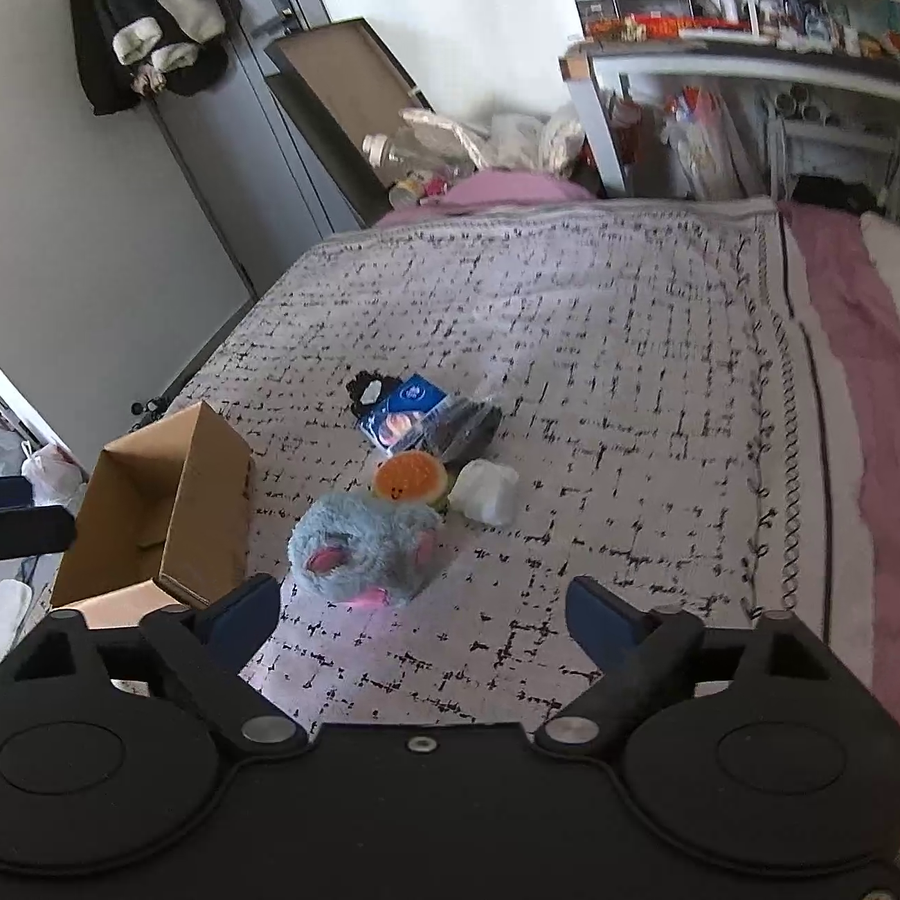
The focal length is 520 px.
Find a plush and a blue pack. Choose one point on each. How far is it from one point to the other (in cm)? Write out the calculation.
Plush: at (355, 548), depth ≈ 31.7 cm
Blue pack: at (390, 426), depth ≈ 43.7 cm
Offset in the image plane ≈ 8.4 cm
Depth offset = 43.7 − 31.7 = 12.0 cm
Total distance = √(offset in the image plane² + depth offset²) = √(8.4² + 12.0²) = 14.6 cm
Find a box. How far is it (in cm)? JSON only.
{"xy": [151, 491], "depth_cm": 52.0}
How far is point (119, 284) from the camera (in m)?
1.37
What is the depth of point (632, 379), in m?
0.41
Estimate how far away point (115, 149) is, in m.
1.22
